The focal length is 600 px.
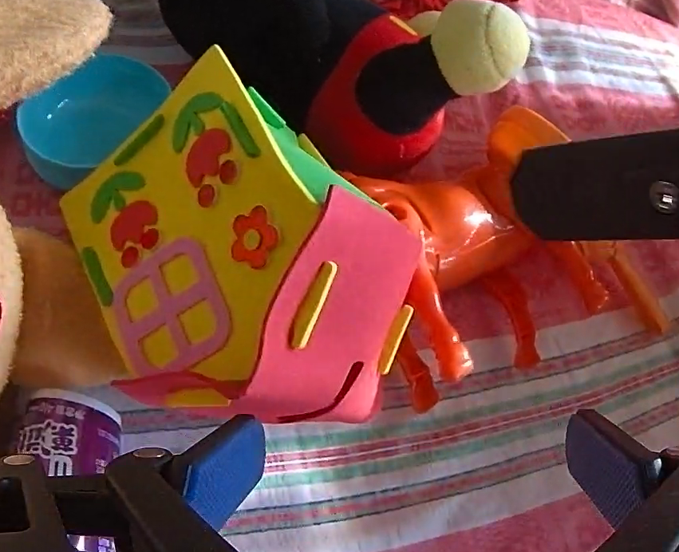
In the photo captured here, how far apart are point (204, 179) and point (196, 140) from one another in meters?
0.014

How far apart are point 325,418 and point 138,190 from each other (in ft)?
0.303

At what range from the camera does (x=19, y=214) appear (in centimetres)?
23.3

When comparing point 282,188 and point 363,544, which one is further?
point 363,544

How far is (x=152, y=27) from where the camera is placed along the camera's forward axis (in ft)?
1.010

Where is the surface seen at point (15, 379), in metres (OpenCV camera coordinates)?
(-0.112, 0.034, 0.180)

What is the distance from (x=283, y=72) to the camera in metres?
0.252

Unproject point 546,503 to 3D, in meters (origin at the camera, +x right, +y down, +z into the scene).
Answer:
(0.086, 0.097, 0.229)

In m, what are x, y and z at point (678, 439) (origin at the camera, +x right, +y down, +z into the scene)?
(0.169, 0.083, 0.257)

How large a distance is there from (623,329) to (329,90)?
19.1 cm

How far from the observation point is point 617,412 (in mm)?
259

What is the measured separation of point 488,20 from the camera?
20.5 centimetres

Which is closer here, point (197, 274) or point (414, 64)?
point (197, 274)

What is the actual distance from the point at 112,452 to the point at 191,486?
0.284 ft

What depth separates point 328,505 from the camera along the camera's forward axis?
0.693 ft

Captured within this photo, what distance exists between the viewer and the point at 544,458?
0.785ft

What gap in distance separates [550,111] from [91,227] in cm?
29.7

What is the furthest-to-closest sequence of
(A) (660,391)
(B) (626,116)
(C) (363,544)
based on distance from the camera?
(B) (626,116) > (A) (660,391) > (C) (363,544)

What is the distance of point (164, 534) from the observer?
74 mm

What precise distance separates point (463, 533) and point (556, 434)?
66 millimetres

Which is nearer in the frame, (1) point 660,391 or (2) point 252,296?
(2) point 252,296

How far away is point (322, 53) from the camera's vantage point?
0.240 meters

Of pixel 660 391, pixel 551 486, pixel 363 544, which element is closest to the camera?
pixel 363 544
